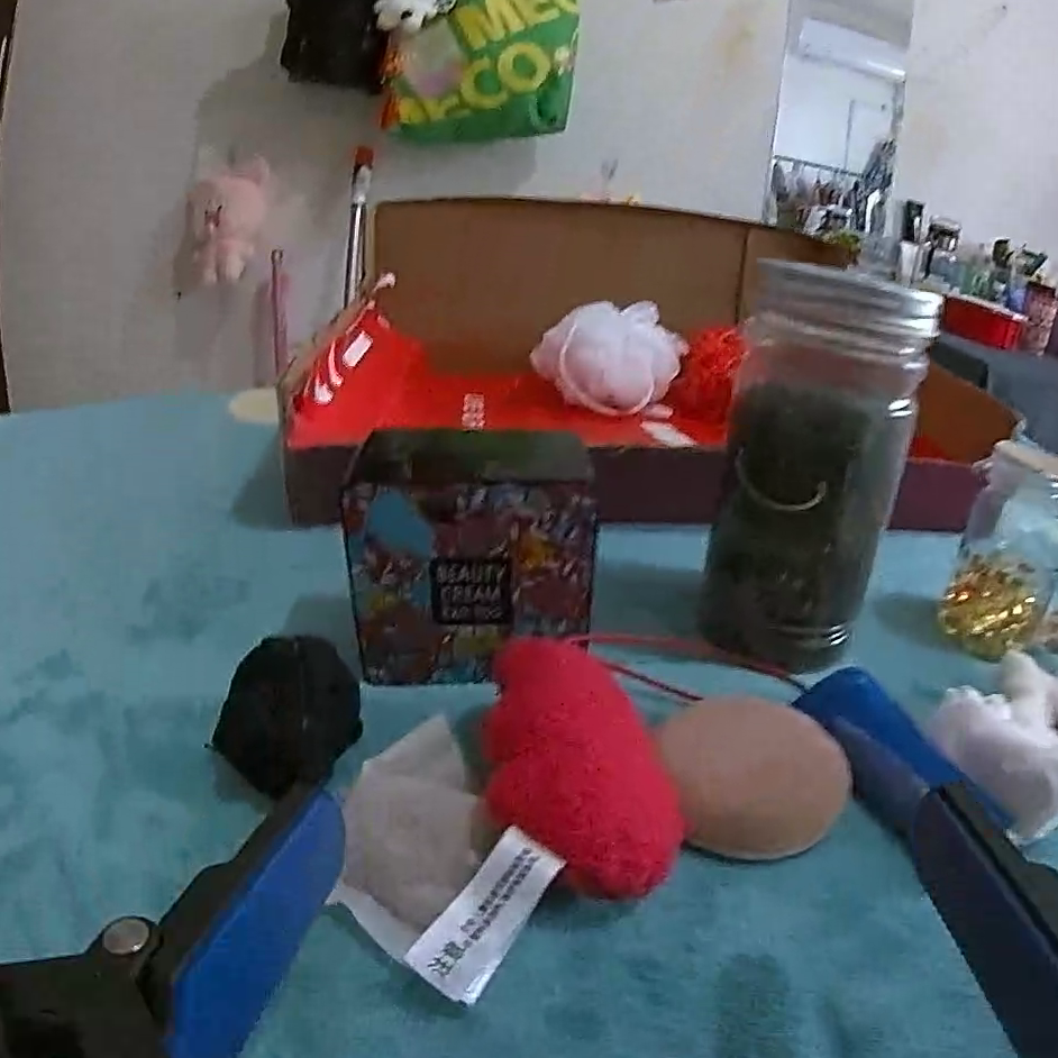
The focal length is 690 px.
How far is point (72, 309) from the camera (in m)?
1.05
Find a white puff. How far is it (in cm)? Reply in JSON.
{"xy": [609, 355], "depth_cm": 40.3}
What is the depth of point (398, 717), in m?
0.18
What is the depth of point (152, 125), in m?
0.90
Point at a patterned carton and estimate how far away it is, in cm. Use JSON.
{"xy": [473, 556], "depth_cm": 17.8}
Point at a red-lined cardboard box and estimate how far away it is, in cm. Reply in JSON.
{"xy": [356, 398], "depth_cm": 34.5}
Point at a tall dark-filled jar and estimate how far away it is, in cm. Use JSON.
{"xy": [810, 463], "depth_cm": 18.7}
